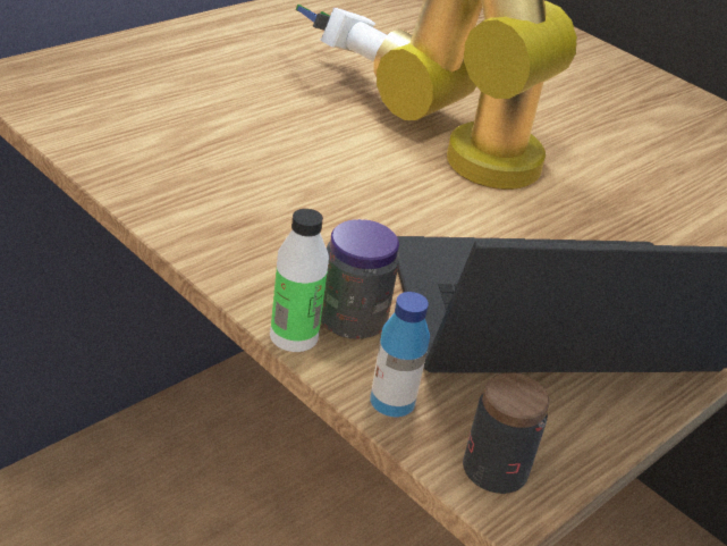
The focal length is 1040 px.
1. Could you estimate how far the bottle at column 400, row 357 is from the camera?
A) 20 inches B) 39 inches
B) 39 inches
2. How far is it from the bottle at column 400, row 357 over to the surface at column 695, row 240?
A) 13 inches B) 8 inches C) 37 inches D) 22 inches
D) 22 inches
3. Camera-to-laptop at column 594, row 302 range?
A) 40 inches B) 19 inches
A) 40 inches
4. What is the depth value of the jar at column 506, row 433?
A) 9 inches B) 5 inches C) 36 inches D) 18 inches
C) 36 inches
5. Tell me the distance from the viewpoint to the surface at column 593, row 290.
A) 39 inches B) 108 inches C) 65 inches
A) 39 inches
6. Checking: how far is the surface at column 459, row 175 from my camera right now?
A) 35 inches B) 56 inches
B) 56 inches
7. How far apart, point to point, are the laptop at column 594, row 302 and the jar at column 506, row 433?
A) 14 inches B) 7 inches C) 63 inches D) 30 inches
B) 7 inches
